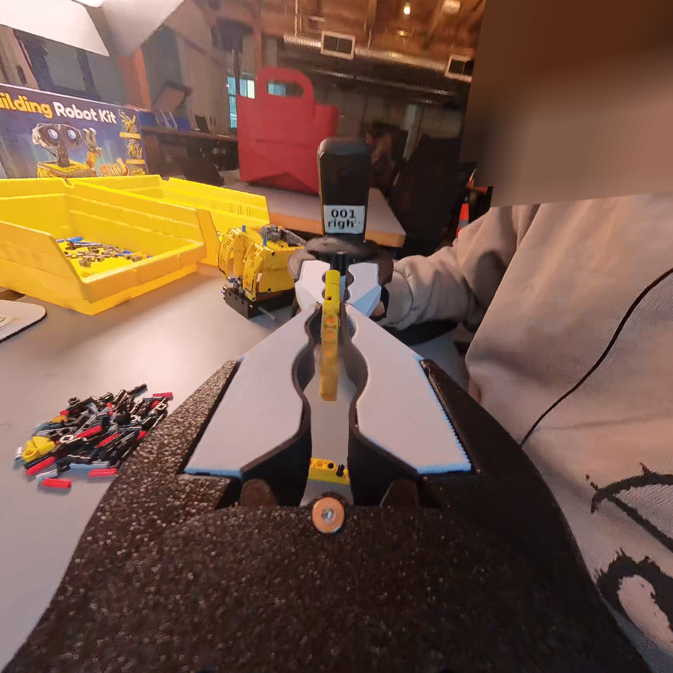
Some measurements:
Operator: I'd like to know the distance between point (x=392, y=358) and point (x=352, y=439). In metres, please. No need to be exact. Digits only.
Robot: 0.03
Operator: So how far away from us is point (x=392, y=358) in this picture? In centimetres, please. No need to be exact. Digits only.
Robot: 10
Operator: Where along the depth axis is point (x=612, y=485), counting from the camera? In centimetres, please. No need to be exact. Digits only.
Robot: 16
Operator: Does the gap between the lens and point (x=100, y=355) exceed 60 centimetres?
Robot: No
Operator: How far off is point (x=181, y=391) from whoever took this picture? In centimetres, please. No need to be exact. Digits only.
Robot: 27
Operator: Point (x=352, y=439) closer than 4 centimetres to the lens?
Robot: No
